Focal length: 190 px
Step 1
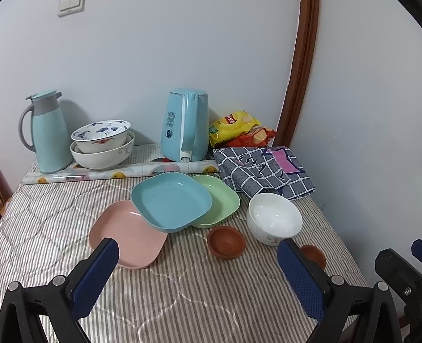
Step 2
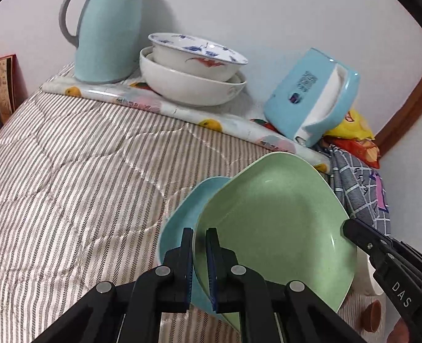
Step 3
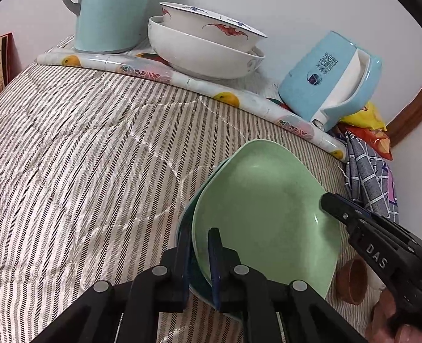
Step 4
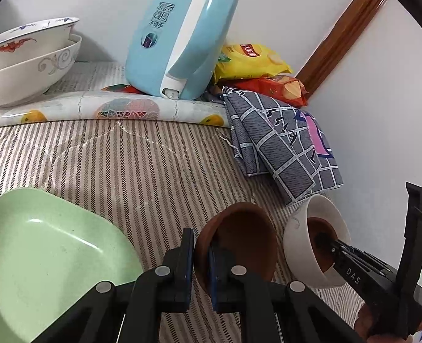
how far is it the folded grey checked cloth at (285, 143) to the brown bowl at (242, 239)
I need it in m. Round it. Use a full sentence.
The 3D distance between the folded grey checked cloth at (285, 143) and the brown bowl at (242, 239) comes to 0.15 m.
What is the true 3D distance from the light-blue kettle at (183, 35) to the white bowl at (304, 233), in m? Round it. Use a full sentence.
The segment joining the light-blue kettle at (183, 35) and the white bowl at (304, 233) has a length of 0.26 m.
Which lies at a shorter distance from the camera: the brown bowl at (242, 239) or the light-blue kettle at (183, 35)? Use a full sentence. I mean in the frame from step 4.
Between the brown bowl at (242, 239) and the light-blue kettle at (183, 35), the one closer to the camera is the brown bowl.
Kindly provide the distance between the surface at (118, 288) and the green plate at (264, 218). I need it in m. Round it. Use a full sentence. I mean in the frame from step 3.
The straight-line distance between the surface at (118, 288) and the green plate at (264, 218) is 0.13 m.
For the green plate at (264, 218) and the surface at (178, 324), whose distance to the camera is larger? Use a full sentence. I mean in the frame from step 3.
From the camera's viewpoint, the farther of the green plate at (264, 218) and the surface at (178, 324) is the green plate at (264, 218).
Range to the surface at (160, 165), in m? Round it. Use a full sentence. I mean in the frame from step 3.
Along the camera's viewing axis, the surface at (160, 165) is 0.18 m out.
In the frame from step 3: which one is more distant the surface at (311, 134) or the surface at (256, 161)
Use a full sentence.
Of the surface at (311, 134) and the surface at (256, 161), the more remote from the camera is the surface at (311, 134).
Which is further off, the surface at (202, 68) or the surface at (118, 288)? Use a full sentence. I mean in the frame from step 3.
Of the surface at (202, 68) and the surface at (118, 288), the more distant from the viewpoint is the surface at (202, 68).
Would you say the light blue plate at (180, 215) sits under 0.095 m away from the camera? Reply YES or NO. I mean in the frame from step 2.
NO
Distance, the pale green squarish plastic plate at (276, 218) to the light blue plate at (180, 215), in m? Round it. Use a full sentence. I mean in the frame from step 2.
Taking depth into account, the pale green squarish plastic plate at (276, 218) and the light blue plate at (180, 215) are 0.09 m apart.
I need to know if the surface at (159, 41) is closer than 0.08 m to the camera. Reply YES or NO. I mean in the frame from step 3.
NO
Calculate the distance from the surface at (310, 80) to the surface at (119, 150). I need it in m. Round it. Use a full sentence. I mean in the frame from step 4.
The estimated distance from the surface at (119, 150) to the surface at (310, 80) is 0.57 m.
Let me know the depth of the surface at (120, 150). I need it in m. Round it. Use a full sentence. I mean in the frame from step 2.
The surface at (120, 150) appears at a camera distance of 0.23 m.
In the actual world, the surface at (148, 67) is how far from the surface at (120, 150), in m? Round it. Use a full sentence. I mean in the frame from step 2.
The distance from the surface at (148, 67) to the surface at (120, 150) is 0.13 m.
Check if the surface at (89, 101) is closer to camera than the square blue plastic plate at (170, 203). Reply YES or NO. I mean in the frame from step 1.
NO
